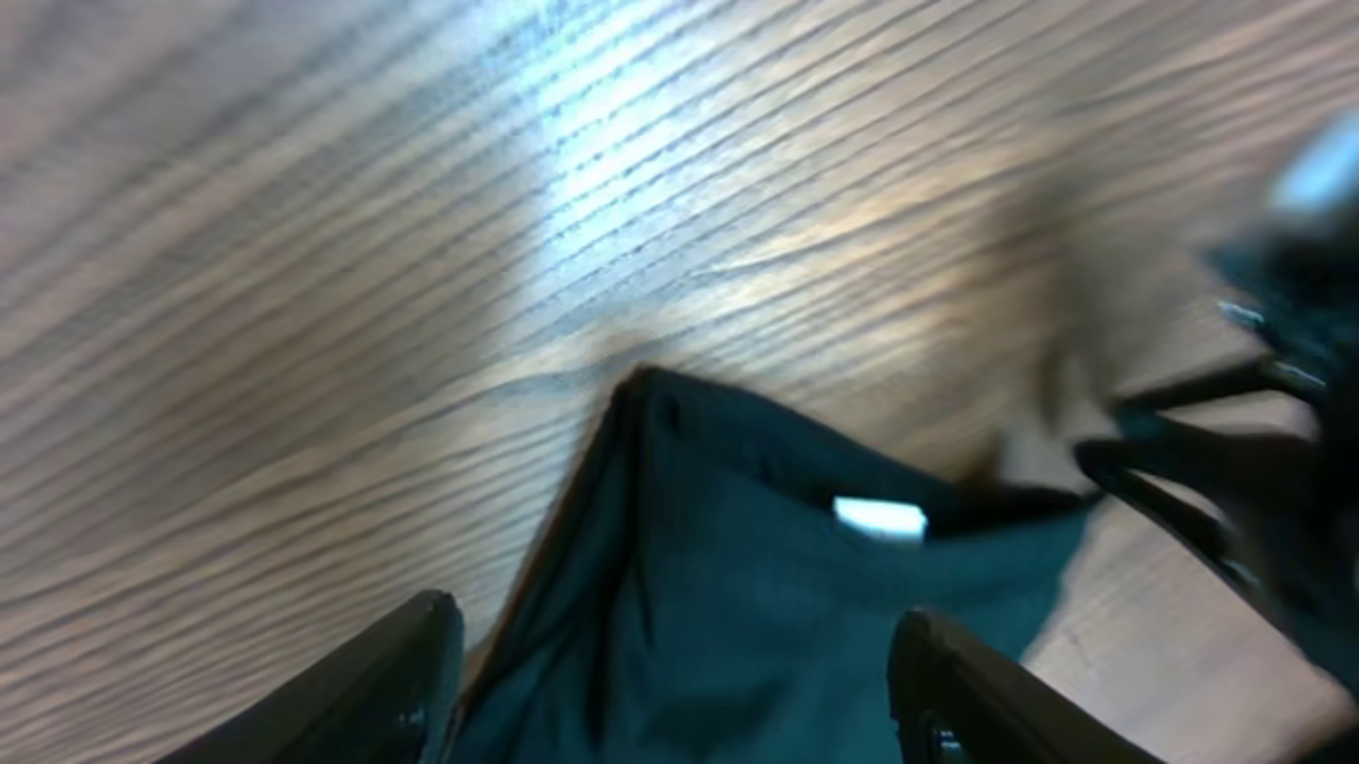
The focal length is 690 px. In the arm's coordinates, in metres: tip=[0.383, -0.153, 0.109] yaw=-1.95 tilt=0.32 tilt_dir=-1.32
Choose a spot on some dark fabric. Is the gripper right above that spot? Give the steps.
Dark fabric: at (691, 650)
Going straight down, the gripper lands at: (575, 395)
Gap right in the image ~ 0.034 m
Gap up in the image ~ -0.091 m
Image right, in the arm's axes = (cos(yaw), sin(yaw)) = (cos(-1.95), sin(-1.95)) = (-0.370, -0.929)
Image up, in the arm's axes = (-sin(yaw), cos(yaw)) = (0.929, -0.370)
Move = gap right * image right + gap up * image up = 0.034 * (-0.370, -0.929) + (-0.091) * (0.929, -0.370) = (-0.097, 0.002) m
Target = tip + move = (0.383, -0.153) + (-0.097, 0.002) = (0.286, -0.151) m
Length of the move = sqrt((-0.097)**2 + 0.002**2) = 0.097 m
Lined up (within 0.02 m)? 0.097 >= 0.02, so no
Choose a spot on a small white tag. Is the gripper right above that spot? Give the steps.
Small white tag: at (895, 521)
Going straight down, the gripper lands at: (575, 395)
Gap right in the image ~ 0.108 m
Gap up in the image ~ -0.052 m
Image right, in the arm's axes = (cos(yaw), sin(yaw)) = (cos(-1.95), sin(-1.95)) = (-0.370, -0.929)
Image up, in the arm's axes = (-sin(yaw), cos(yaw)) = (0.929, -0.370)
Move = gap right * image right + gap up * image up = 0.108 * (-0.370, -0.929) + (-0.052) * (0.929, -0.370) = (-0.088, -0.081) m
Target = tip + move = (0.383, -0.153) + (-0.088, -0.081) = (0.295, -0.234) m
Length of the move = sqrt((-0.088)**2 + (-0.081)**2) = 0.120 m
Lined up (within 0.02 m)? 0.120 >= 0.02, so no
